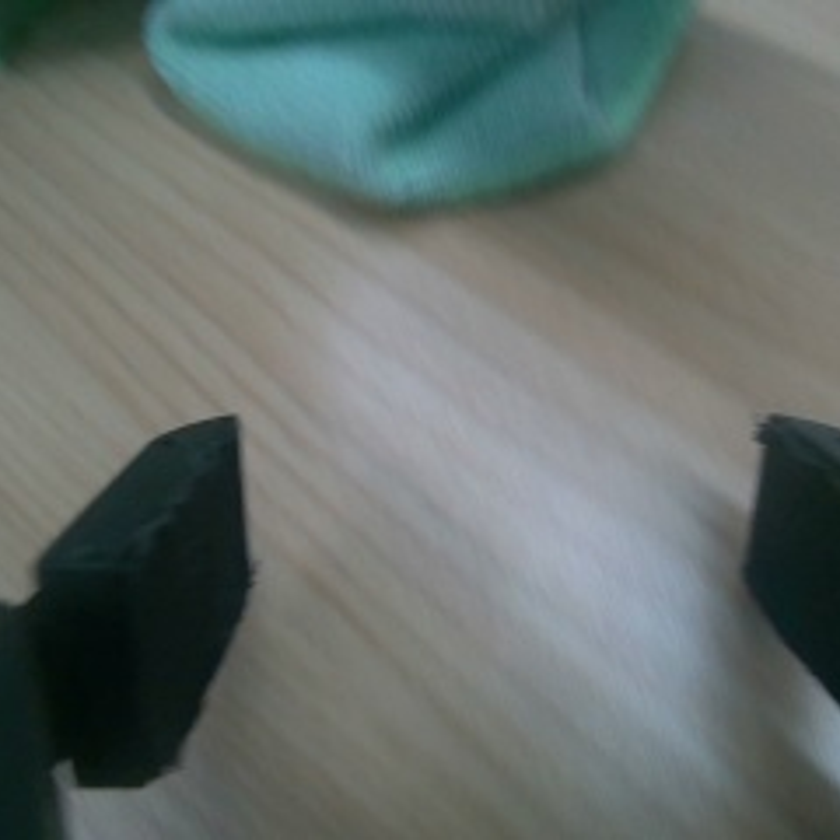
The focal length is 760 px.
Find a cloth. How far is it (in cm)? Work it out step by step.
Location: (407, 85)
Edge pixels: (187, 103), (649, 103)
Size in the image = 649 − 187 = 462 px
Physical size ≈ 9.5 cm
Distance = focal length × physical size ÷ size in the image = 760 × 9.5 ÷ 462 = 15.6 cm
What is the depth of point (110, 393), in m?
0.13
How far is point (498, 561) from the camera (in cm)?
11.2
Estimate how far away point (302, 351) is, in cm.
13.2
